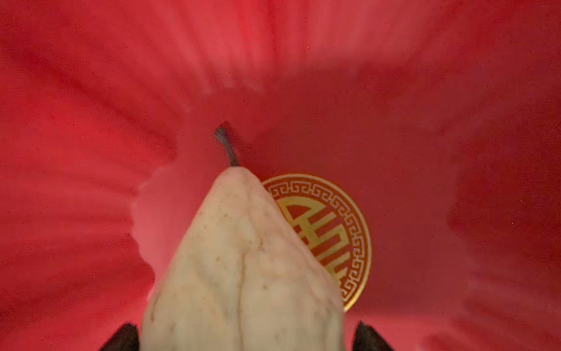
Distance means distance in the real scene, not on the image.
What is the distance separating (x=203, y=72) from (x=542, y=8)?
10.4cm

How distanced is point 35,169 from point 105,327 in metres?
0.062

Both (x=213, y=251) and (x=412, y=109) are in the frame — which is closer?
(x=213, y=251)

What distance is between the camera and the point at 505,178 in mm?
120

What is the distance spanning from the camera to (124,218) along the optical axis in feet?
0.401

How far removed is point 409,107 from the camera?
12.3cm

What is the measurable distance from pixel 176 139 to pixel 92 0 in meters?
0.052

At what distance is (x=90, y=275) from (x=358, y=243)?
106 mm

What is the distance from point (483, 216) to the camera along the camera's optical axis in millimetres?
126

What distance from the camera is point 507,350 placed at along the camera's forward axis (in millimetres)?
125

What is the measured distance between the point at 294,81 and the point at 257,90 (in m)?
0.015

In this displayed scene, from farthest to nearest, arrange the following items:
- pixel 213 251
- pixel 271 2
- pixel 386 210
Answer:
pixel 386 210 → pixel 271 2 → pixel 213 251

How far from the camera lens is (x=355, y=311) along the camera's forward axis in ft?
0.435

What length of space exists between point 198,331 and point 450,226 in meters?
0.102

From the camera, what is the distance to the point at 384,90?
0.399ft

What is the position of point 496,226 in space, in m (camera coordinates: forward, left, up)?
(0.125, -0.079, -0.017)

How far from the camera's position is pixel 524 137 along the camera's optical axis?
0.113 metres

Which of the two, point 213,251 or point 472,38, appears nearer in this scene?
point 213,251

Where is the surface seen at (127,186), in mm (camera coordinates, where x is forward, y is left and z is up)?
(119, 62, -4)

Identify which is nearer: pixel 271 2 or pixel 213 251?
pixel 213 251

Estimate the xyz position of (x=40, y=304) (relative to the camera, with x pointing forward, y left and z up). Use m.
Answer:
(0.104, 0.085, -0.043)

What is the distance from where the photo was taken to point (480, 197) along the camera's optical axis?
125 mm

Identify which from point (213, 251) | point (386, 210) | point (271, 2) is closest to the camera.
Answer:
point (213, 251)
